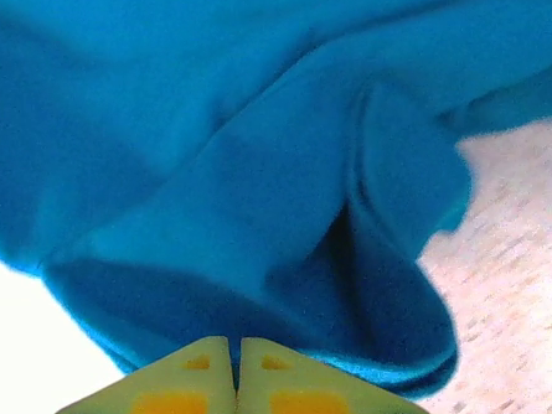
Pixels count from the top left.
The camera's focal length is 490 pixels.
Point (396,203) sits 0.18 metres from the camera.
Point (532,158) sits 0.19 metres from the camera.
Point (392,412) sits 0.07 metres from the camera.
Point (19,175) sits 0.20 metres from the camera.
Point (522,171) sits 0.19 metres from the camera.
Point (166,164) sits 0.19 metres from the camera.
